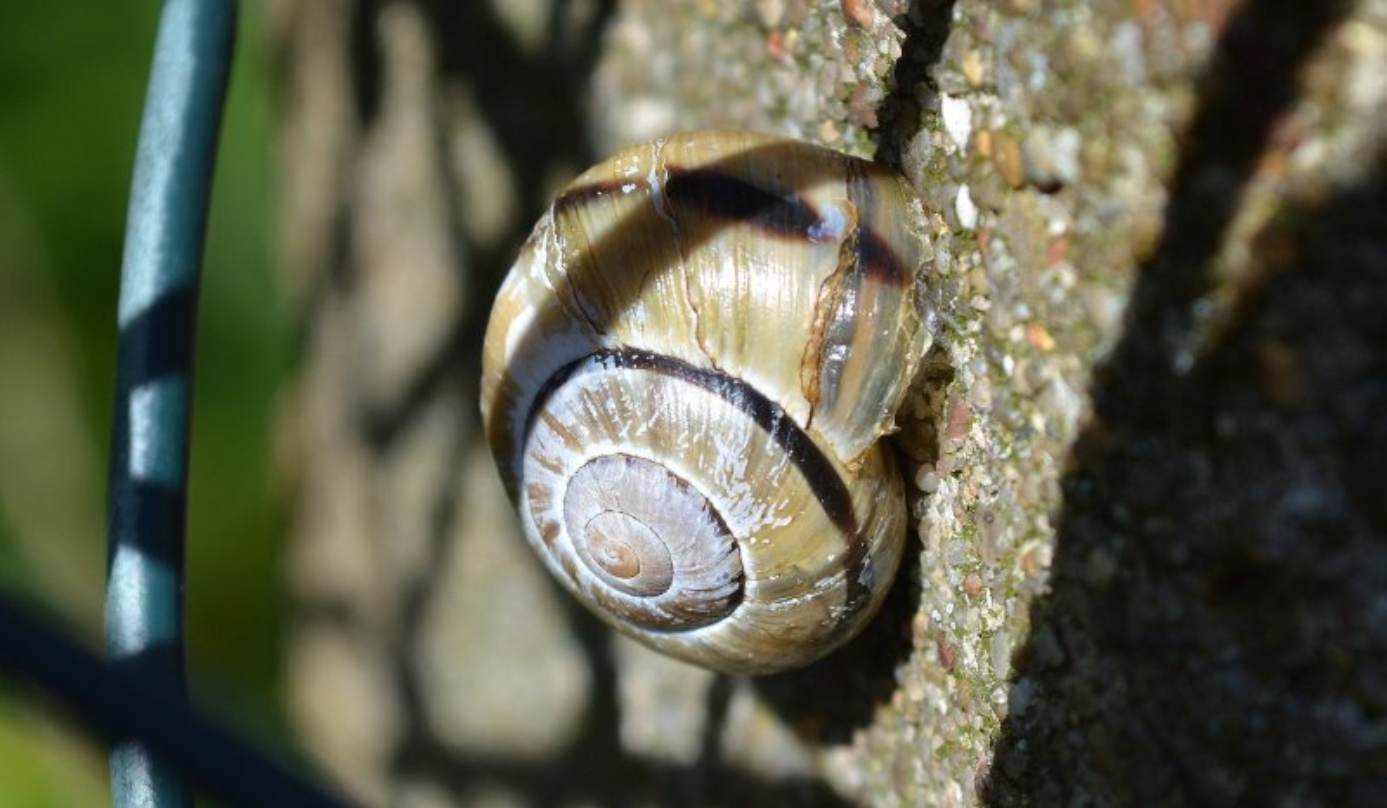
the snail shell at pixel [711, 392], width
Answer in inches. 0.8 in.
